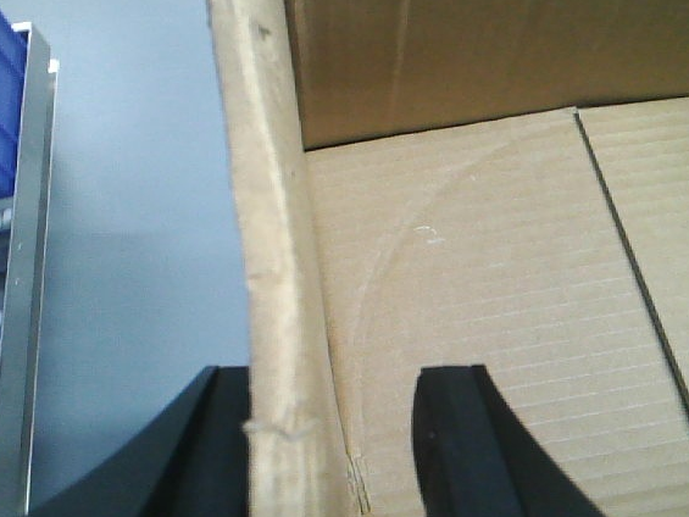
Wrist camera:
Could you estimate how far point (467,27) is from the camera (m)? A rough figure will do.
~0.25 m
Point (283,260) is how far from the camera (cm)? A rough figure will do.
~9 cm
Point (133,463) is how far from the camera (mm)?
~75 mm
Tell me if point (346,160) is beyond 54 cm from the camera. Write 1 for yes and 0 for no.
0
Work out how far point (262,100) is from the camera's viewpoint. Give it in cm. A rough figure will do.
~10 cm
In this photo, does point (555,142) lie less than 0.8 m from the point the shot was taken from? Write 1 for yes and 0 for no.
1
